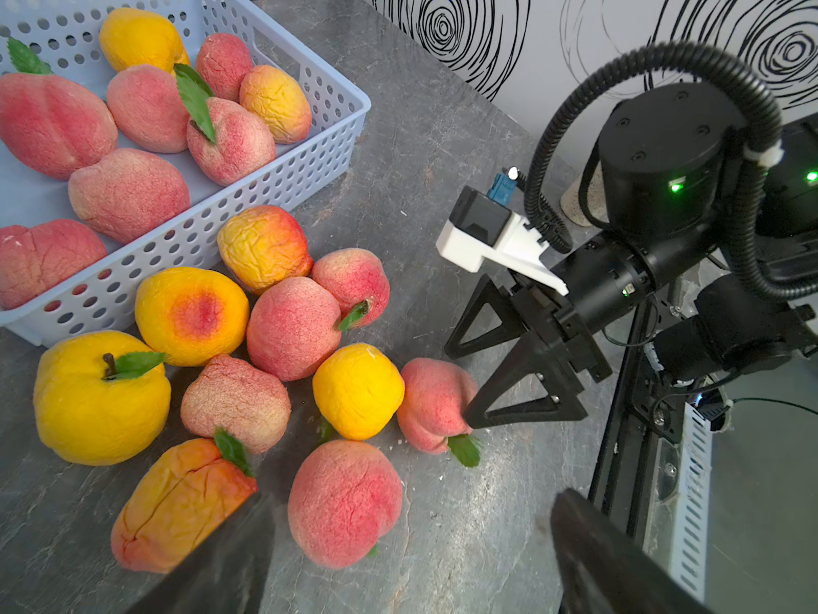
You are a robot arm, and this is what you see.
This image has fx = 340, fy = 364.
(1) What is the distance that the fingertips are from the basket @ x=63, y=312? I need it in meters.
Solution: Around 0.24m to the basket @ x=63, y=312.
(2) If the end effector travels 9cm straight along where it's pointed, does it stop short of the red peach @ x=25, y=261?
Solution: Yes
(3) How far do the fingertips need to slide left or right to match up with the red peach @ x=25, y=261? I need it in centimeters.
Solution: About 24cm left.
